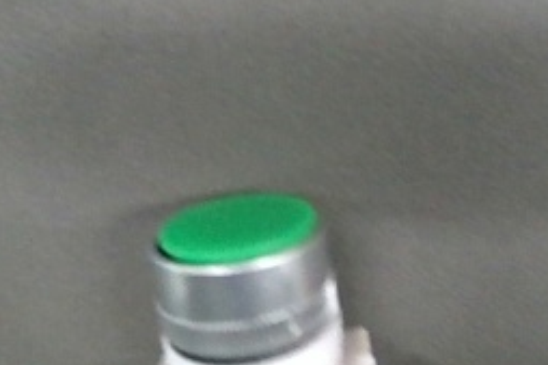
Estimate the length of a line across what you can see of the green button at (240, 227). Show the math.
Physical span ≈ 2.4 cm
Edge pixels: (157, 238), (316, 218)
Span in pixels = √((316 − 157)² + (238 − 218)²) = 160 px
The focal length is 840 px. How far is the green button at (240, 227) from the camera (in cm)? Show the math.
Depth = focal length × physical span ÷ span in pixels = 840 × 2.4 ÷ 160 = 12.6 cm
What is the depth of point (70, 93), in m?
0.136
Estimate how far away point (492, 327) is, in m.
0.148
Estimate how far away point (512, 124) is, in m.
0.137
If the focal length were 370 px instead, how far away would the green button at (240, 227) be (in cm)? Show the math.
Depth = focal length × physical span ÷ span in pixels = 370 × 2.4 ÷ 160 = 5.5 cm
